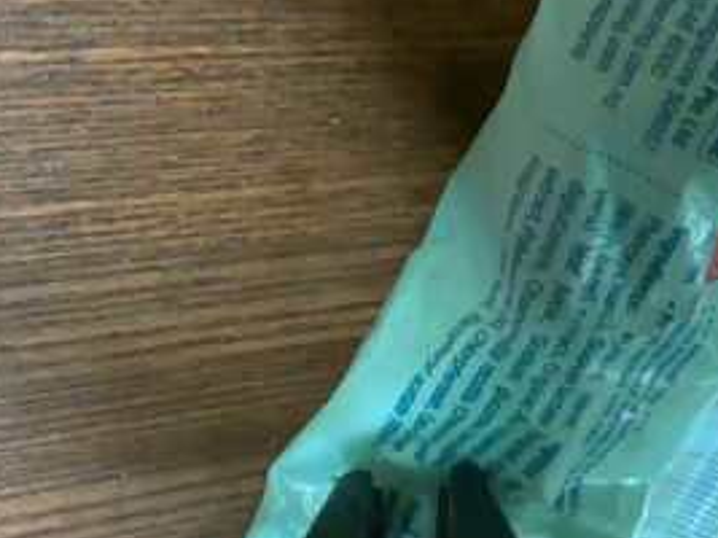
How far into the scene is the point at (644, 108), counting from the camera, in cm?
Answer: Measured from the camera, the point at (644, 108) is 7.4 centimetres away.
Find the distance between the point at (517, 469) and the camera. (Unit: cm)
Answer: The range from the camera to the point at (517, 469) is 8.9 centimetres.
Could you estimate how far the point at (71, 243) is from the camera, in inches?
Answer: The point at (71, 243) has a depth from the camera of 3.6 inches.
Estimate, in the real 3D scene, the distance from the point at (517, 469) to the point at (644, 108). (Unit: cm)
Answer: The segment joining the point at (517, 469) and the point at (644, 108) has a length of 3.8 centimetres.
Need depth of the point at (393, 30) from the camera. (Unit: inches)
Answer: The distance from the camera to the point at (393, 30) is 3.6 inches.
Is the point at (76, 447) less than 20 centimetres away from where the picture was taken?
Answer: yes
